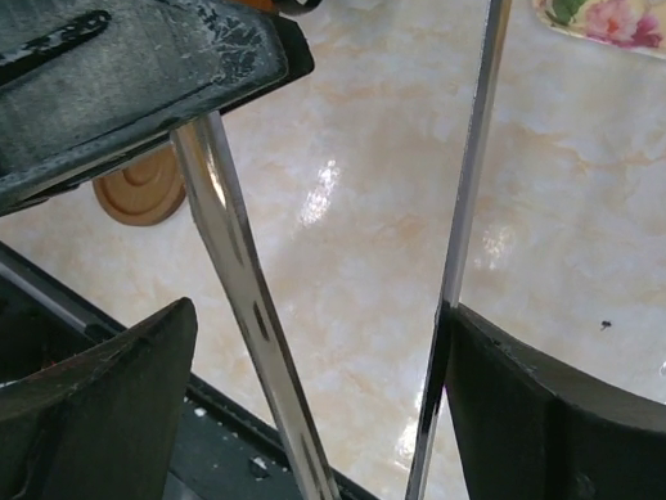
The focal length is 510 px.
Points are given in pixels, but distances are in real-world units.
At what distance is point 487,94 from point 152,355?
0.270m

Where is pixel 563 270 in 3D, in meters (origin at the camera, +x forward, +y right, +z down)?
(0.297, 0.136, 0.012)

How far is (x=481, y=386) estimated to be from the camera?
11.0 centimetres

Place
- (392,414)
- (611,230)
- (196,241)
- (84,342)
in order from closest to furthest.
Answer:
(611,230) → (392,414) → (196,241) → (84,342)

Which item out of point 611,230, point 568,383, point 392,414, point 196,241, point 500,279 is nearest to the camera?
point 568,383

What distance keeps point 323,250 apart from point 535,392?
283mm

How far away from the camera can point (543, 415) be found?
8.0cm

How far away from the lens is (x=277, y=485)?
0.373 meters

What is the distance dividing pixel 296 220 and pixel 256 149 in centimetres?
6.6

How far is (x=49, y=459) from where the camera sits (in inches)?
2.72

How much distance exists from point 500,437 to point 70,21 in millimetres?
117

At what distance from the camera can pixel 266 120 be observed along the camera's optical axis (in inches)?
15.09

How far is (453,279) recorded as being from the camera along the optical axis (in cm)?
31.9

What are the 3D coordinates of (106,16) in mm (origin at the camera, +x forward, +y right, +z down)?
(96, -44, -46)

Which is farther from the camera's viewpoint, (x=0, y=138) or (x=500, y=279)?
(x=500, y=279)

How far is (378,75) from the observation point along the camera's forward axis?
346 mm

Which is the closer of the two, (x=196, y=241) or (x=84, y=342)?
(x=196, y=241)

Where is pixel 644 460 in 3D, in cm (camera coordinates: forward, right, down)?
(5.5, 3.4, 2.3)

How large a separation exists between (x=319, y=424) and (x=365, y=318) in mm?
86

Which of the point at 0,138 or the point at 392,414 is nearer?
the point at 0,138

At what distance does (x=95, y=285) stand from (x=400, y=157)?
0.303 metres

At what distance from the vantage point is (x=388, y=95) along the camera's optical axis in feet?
1.125

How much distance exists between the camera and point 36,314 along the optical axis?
0.469m
